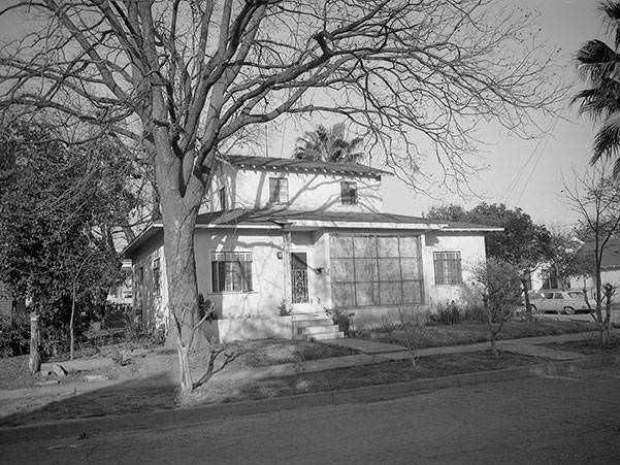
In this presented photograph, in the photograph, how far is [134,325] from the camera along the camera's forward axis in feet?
60.3

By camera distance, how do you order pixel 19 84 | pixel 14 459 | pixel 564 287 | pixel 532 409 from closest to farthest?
pixel 14 459 → pixel 532 409 → pixel 19 84 → pixel 564 287

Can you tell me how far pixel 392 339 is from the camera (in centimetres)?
1531

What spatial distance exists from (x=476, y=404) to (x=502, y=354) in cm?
487

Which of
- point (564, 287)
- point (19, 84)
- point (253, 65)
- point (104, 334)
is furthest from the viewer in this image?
point (564, 287)

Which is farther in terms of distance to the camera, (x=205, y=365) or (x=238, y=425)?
(x=205, y=365)

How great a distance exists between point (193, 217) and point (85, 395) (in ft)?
16.3

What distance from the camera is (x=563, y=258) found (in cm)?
4479

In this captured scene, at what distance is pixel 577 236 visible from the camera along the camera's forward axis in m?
56.2

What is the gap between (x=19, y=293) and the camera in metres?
15.7

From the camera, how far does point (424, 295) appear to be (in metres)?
20.2

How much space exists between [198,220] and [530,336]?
34.0ft

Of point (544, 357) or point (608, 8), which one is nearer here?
point (544, 357)

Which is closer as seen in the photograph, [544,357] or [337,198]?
[544,357]

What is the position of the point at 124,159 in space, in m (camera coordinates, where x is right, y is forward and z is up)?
(-4.53, 13.92, 1.79)

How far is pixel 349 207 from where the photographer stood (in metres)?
22.4

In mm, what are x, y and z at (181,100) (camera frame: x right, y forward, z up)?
(-3168, 14001, 3244)

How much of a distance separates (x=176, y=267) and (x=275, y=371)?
11.5 feet

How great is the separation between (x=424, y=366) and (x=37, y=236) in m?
10.8

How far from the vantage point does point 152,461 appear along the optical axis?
5.97m

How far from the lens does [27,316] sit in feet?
53.5

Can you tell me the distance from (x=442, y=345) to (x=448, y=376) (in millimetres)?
4306

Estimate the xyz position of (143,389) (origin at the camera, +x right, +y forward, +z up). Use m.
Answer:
(-2.91, 9.98, -2.74)
